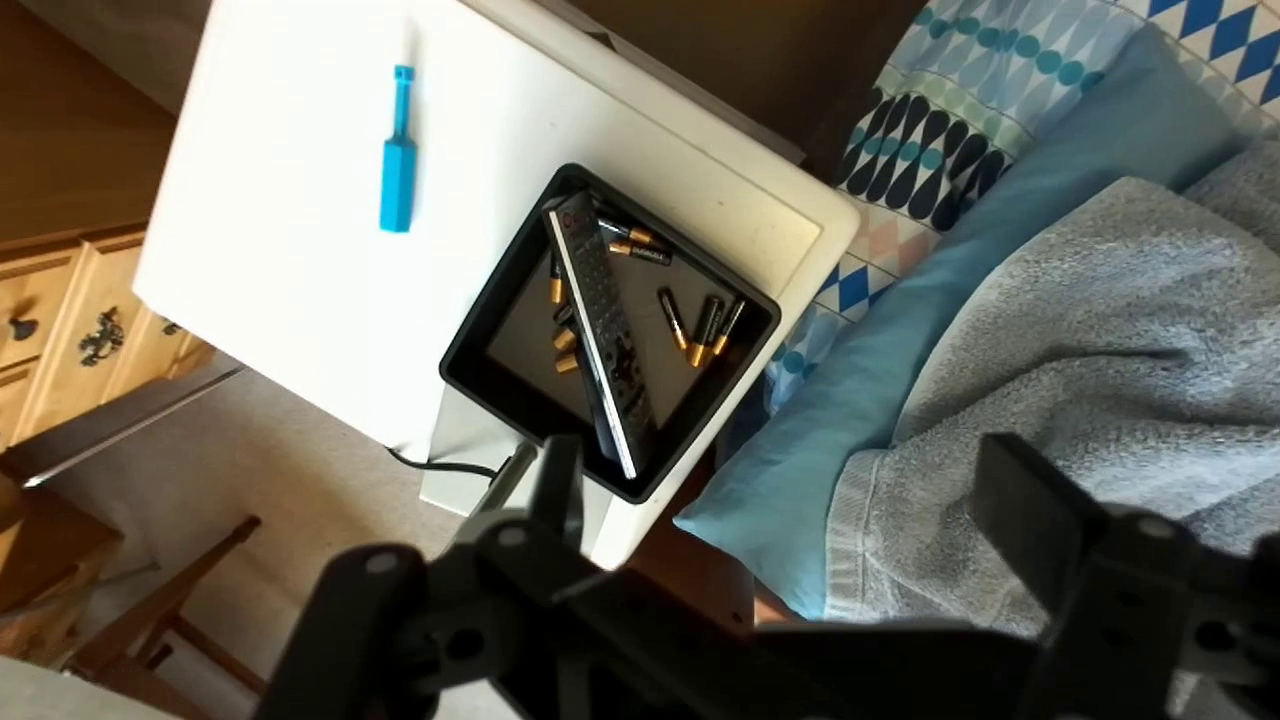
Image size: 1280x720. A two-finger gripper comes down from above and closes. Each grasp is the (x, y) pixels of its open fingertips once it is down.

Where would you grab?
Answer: [[380, 145], [432, 158]]

